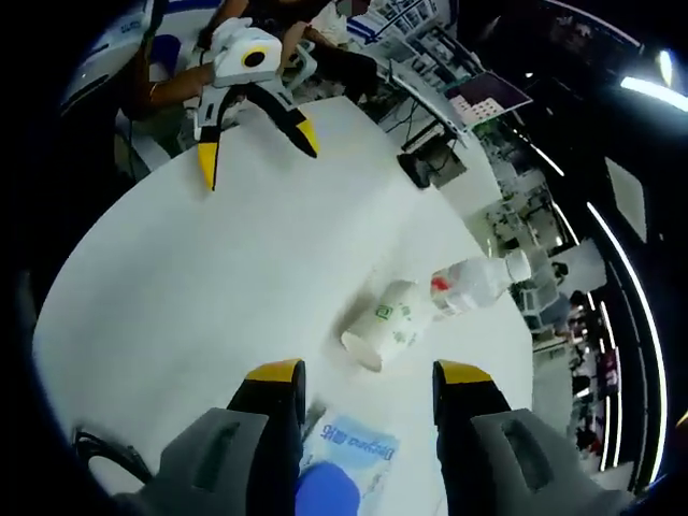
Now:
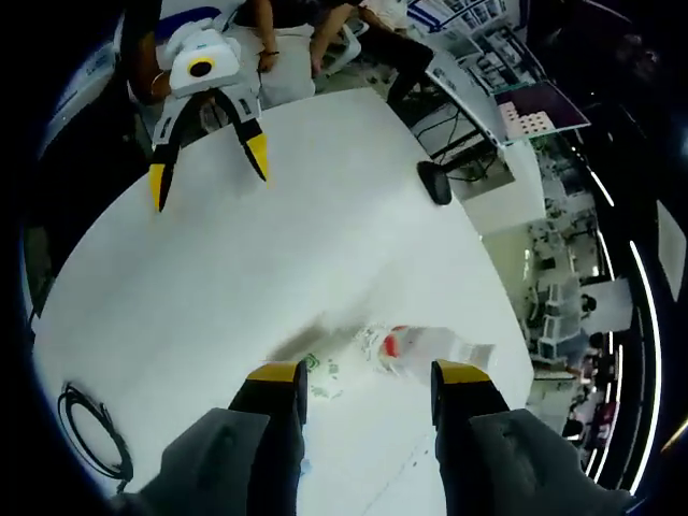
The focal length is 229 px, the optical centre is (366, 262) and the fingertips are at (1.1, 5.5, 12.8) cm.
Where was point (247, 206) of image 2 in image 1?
[279, 193]
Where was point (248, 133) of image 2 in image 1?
[293, 120]
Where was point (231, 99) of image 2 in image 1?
[270, 92]
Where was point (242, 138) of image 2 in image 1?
[284, 125]
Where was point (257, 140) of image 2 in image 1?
[303, 125]
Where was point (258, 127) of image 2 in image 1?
[301, 115]
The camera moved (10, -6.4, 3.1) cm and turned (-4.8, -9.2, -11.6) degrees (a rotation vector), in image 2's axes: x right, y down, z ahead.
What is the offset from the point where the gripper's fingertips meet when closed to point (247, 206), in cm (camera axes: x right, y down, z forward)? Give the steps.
Same point in image 1: (279, 193)
Lens distortion: too large to triangulate
Depth ≈ 23.6 cm
Right of the camera ≈ -13.9 cm
Down from the camera ≈ -6.5 cm
From the fingertips = (right, down, depth) - fingertips = (-13.9, -6.5, 23.6) - (1.1, 5.5, 12.8) = (-15.0, -12.0, 10.8) cm
Would the fingertips close on that exact spot? no
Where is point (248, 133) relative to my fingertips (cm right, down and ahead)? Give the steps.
Same point in image 1: (293, 120)
Lens distortion: too large to triangulate
Depth ≈ 17.6 cm
Right of the camera ≈ -11.5 cm
Down from the camera ≈ -12.6 cm
From the fingertips = (right, down, depth) - fingertips = (-11.5, -12.6, 17.6) - (1.1, 5.5, 12.8) = (-12.6, -18.1, 4.8) cm
Would the fingertips close on that exact spot? no
